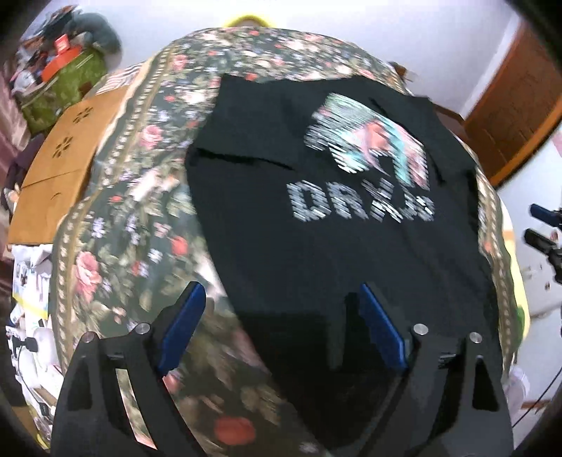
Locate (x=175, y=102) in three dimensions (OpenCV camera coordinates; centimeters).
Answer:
(-22.3, -25.8, 35.7)

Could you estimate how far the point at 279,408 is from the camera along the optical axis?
0.329 ft

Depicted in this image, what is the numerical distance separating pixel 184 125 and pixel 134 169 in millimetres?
128

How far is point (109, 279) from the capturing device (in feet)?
0.578

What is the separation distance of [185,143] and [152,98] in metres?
0.195

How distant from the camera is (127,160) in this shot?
28.7 centimetres

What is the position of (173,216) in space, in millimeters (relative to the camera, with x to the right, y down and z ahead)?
(-104, -10, 190)

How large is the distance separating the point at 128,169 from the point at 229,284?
0.967 ft

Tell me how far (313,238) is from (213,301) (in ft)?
0.284

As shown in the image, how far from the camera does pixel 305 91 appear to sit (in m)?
0.250

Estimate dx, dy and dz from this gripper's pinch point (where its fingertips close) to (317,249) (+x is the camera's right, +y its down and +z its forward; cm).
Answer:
(2.5, -1.9, 2.2)

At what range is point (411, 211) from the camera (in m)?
0.188

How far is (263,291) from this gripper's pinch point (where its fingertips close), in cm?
1.3

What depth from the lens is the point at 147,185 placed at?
0.228 meters

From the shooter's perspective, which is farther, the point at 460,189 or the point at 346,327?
the point at 460,189

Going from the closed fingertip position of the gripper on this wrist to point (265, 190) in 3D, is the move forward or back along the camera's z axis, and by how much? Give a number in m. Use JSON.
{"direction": "forward", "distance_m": 0.048}

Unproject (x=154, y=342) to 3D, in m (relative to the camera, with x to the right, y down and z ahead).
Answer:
(-0.047, 0.043, 0.061)

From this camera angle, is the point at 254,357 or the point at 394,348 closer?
the point at 394,348

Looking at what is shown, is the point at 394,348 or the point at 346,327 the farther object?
the point at 346,327

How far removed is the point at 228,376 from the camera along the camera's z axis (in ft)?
0.371

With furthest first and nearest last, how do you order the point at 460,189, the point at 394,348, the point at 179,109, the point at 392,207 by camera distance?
the point at 179,109 > the point at 460,189 > the point at 392,207 > the point at 394,348

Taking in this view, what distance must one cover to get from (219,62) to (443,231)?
57.2 cm

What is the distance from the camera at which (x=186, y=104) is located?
0.367 meters

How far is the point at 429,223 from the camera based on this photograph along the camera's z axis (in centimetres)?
19.5

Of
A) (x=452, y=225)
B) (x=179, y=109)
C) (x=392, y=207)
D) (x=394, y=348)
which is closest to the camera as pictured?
(x=394, y=348)

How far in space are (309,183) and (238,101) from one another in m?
0.167

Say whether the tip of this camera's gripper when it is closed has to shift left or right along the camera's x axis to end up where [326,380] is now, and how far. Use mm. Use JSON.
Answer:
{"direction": "right", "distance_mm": 28}
